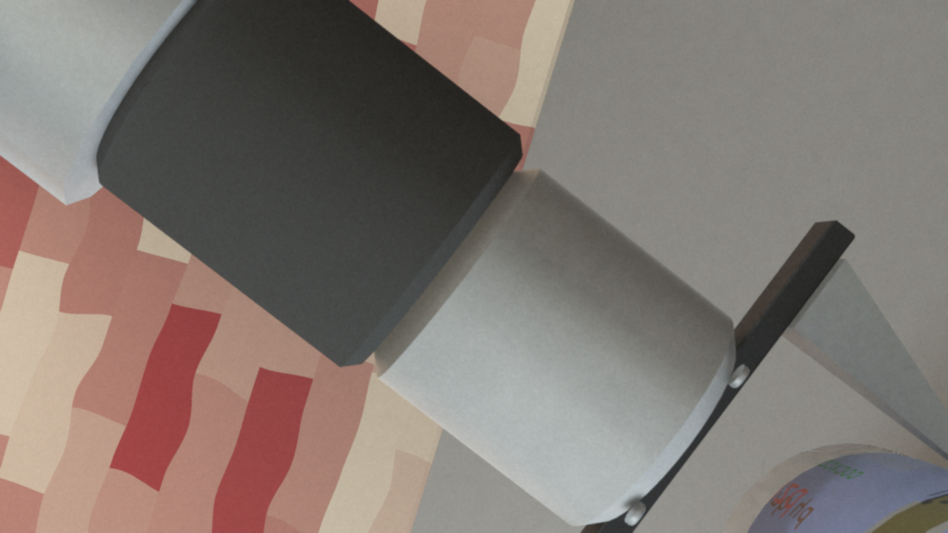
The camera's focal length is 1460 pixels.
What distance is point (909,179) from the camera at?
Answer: 1591 mm
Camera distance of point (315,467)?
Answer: 641 mm
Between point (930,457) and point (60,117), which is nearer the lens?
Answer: point (60,117)
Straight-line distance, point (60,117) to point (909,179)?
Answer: 1433 mm
